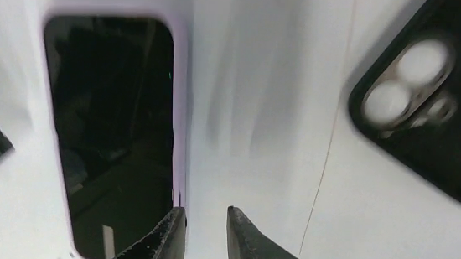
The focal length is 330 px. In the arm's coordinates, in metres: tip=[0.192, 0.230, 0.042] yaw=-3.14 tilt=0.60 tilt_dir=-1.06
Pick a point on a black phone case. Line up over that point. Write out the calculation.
Black phone case: at (437, 152)
Where the gripper would land: (221, 183)
Gap right in the picture ≈ 0.095 m
Gap up in the picture ≈ 0.028 m
Picture right, in the arm's axes = (cos(yaw), sin(yaw)) = (cos(-3.14), sin(-3.14)) = (-1.000, -0.002)
Picture up, in the arm's axes = (-sin(yaw), cos(yaw)) = (0.002, -1.000)
Move = gap right × picture right + gap up × picture up = 0.095 × (-1.000, -0.002) + 0.028 × (0.002, -1.000) = (-0.095, -0.028) m
Target = tip + move = (0.192, 0.230) + (-0.095, -0.028) = (0.097, 0.202) m
Length of the move = √((-0.095)² + (-0.028)²) = 0.099 m
Lined up already (within 0.02 m)? 0.099 ≥ 0.02, so no
